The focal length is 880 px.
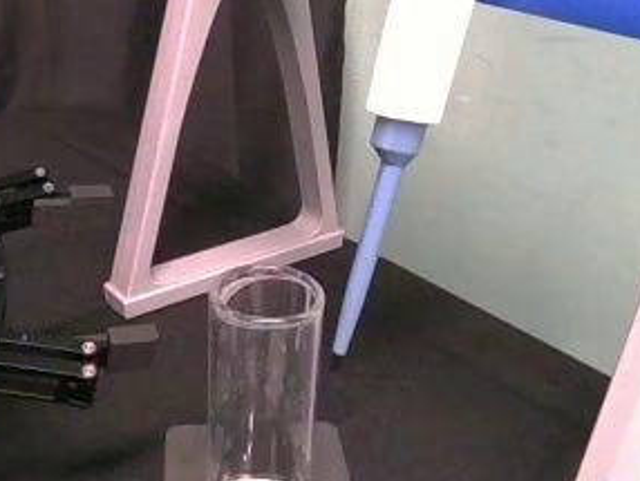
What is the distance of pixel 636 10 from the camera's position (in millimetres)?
288

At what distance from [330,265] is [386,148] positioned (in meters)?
0.253

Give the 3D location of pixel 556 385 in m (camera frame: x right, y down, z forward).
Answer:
(0.118, 0.074, 0.481)

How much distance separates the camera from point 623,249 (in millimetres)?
800

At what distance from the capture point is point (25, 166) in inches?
25.89

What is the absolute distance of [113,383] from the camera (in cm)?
44.4

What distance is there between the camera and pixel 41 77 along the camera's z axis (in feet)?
2.486

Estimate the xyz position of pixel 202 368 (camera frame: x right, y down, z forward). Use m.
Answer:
(-0.063, 0.067, 0.468)

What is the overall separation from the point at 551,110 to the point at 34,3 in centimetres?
46.0

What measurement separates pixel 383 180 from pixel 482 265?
59.3 centimetres

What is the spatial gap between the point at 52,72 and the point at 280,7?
35.1 centimetres

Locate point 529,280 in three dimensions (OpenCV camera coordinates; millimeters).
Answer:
(195, 36, 883)

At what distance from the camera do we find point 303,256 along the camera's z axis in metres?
0.584

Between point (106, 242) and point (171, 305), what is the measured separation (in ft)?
0.277

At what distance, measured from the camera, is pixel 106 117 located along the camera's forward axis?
0.759m

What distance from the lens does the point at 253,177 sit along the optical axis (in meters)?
0.919

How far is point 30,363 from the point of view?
0.307 m
